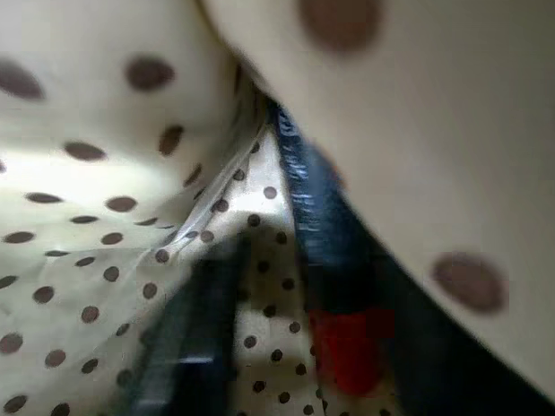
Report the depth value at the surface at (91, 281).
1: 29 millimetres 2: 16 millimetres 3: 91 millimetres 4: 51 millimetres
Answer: 3
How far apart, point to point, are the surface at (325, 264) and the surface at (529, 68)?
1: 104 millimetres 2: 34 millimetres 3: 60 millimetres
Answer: 3
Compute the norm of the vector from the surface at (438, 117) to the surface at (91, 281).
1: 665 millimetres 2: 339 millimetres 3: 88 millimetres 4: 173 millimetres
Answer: 3
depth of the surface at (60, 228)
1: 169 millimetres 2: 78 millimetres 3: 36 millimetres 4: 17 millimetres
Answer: 2
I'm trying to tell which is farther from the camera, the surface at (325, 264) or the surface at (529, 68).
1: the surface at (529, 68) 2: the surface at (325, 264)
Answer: 2
